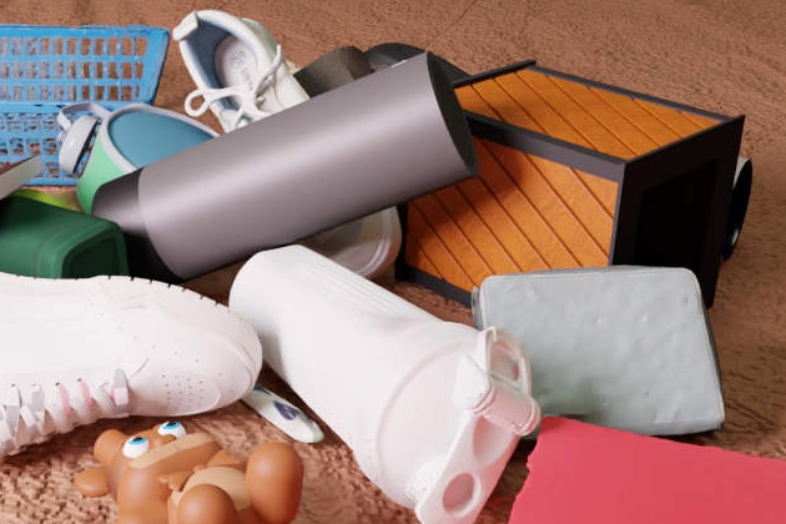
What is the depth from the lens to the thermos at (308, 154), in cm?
73.4
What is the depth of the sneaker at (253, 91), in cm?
82.2
